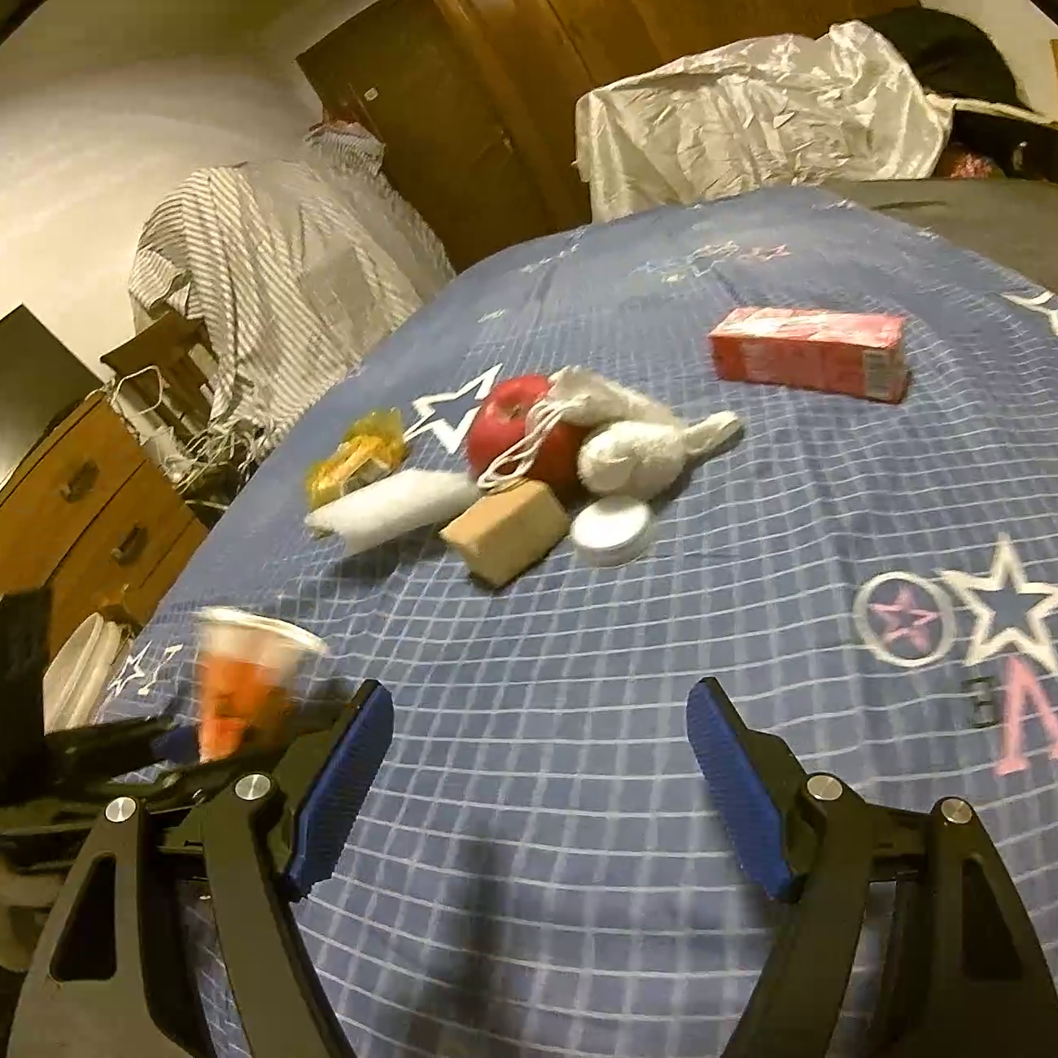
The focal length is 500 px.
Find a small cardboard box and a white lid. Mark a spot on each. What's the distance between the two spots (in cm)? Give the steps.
Small cardboard box: at (509, 529), depth: about 22.2 cm
White lid: at (610, 529), depth: about 21.6 cm
Gap across the image: about 4.4 cm
Depth gap = 22.2 - 21.6 = 0.6 cm
Straight-line distance = sqrt(gap across the image^2 + depth gap^2) = sqrt(4.4^2 + 0.6^2) = 4.4 cm
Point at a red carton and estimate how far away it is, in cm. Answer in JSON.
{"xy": [808, 354], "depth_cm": 23.9}
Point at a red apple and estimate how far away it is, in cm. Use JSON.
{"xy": [515, 418], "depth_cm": 24.2}
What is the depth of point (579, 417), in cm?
22.6
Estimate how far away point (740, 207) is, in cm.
70.2
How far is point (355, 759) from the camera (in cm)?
8.9
